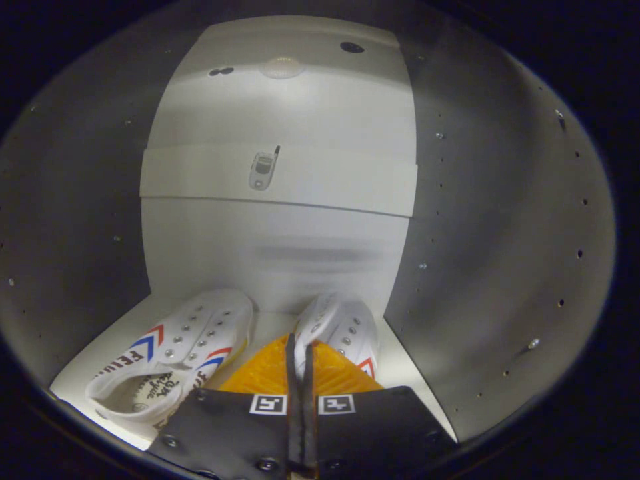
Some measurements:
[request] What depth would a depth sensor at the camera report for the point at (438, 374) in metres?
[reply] 0.127
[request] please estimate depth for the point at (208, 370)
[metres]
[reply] 0.107
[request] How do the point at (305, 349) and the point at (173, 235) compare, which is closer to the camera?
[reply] point at (305, 349)
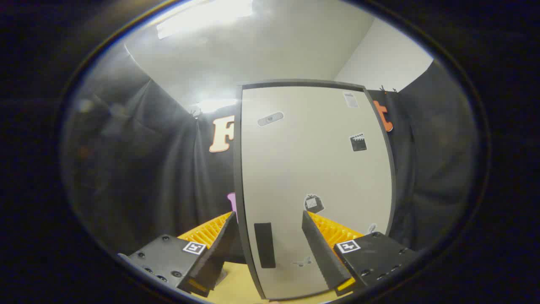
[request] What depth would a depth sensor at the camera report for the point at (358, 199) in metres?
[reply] 0.215
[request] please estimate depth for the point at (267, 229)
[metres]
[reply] 0.203
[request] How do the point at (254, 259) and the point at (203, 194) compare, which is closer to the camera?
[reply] point at (254, 259)
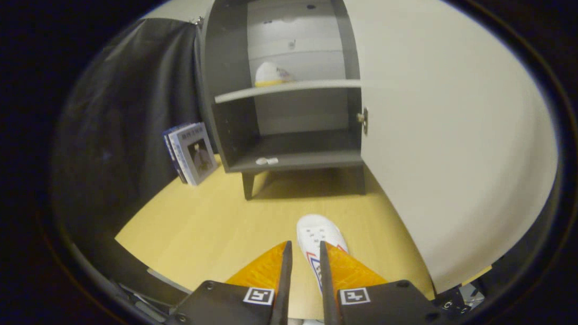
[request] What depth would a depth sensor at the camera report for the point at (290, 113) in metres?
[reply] 0.607
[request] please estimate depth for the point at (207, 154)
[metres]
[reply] 0.669
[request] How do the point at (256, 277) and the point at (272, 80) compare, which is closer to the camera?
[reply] point at (256, 277)
